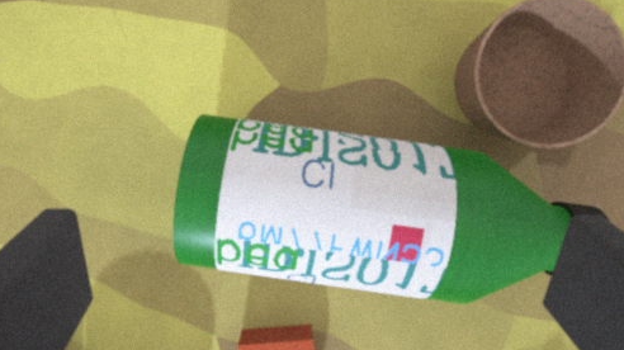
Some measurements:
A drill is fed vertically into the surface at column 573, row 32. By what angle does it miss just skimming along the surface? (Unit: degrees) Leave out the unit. 7
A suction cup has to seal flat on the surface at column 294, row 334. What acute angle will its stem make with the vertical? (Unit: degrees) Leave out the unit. 90
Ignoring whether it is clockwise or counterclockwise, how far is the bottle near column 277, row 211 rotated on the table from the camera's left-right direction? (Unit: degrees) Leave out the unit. 8
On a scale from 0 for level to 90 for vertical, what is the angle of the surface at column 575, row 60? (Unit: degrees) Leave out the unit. 82
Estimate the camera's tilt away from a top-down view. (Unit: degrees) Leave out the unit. 6
